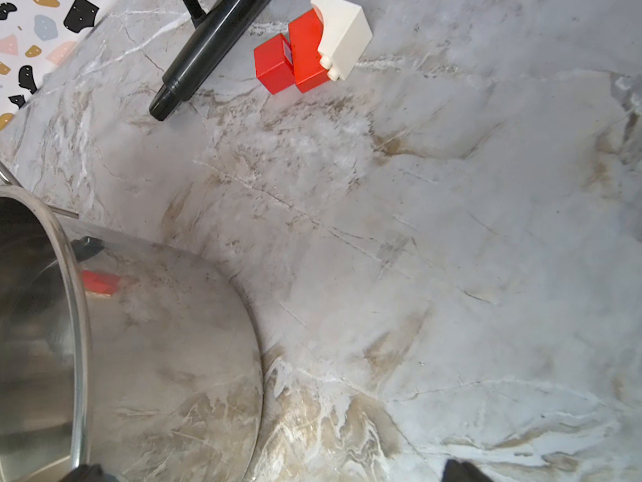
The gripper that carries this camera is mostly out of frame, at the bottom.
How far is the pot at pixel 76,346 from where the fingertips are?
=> 0.114 metres
